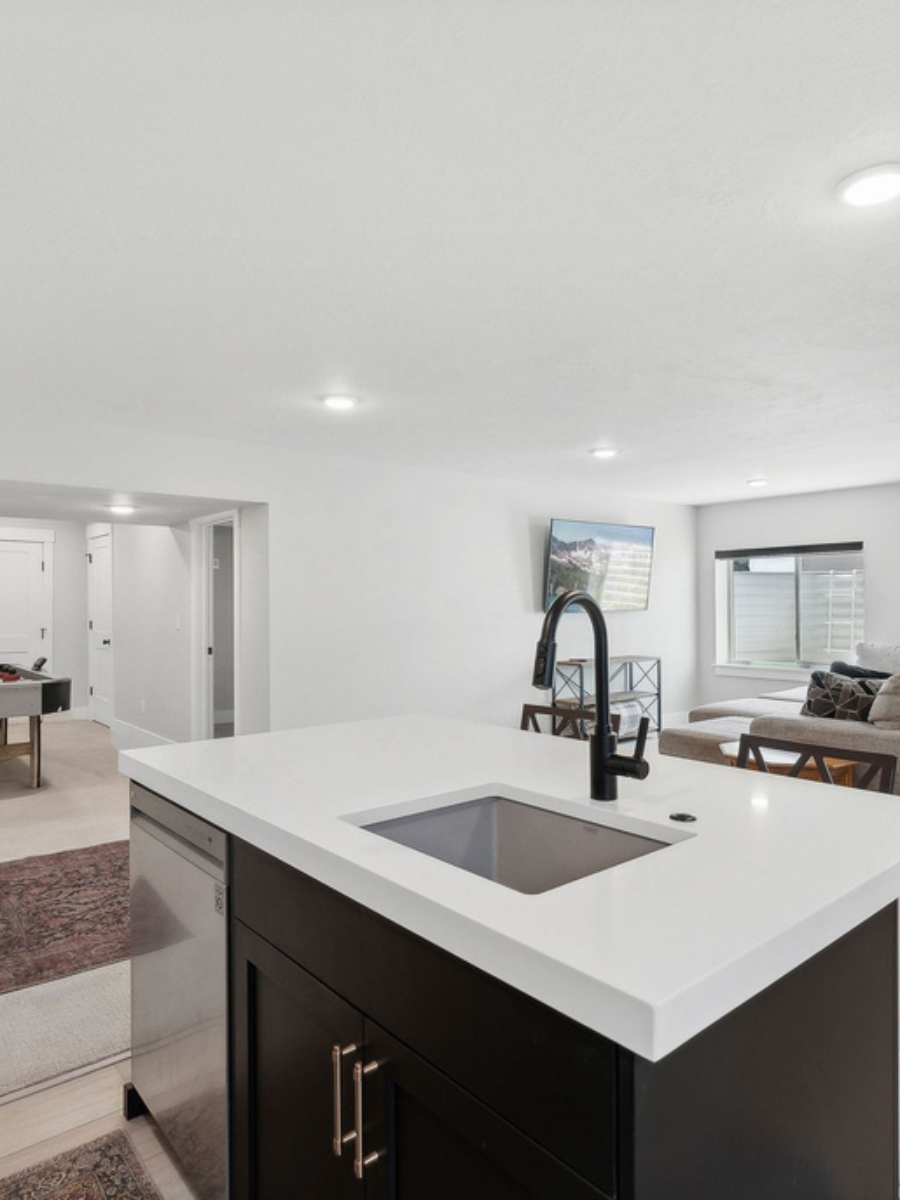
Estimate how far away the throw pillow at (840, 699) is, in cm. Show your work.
Edge pixels: (806, 687), (874, 701)
Physical size: about 37.5 cm
Size in pixels = sqrt((874 - 806)^2 + (701 - 687)^2) = 69 px
Focal length: about 810 px
Depth = focal length * physical size / size in pixels = 810 * 37.5 / 69 = 440.2 cm
